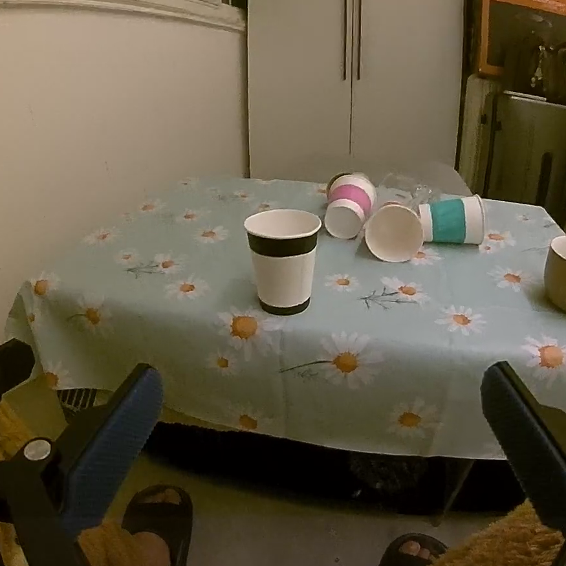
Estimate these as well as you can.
Q: If a cloth were dragged sideways across the view toward the right, which would be the final one it met, the teal-banded cup seen at (454, 219) or the black-banded paper cup seen at (283, 261)?
A: The teal-banded cup.
Q: With focus locked on the black-banded paper cup seen at (283, 261), does the pink-banded cup seen at (350, 205) sit behind the focus or in front of the focus?
A: Behind the focus.
Q: After a left-right flip of the image, is the black-banded paper cup seen at (283, 261) to the left or right of the teal-banded cup seen at (454, 219)?
A: Right.
Q: With x increasing rightward, is the step dx from the image centre to the plain white cup seen at (394, 232) positive?
A: Yes.
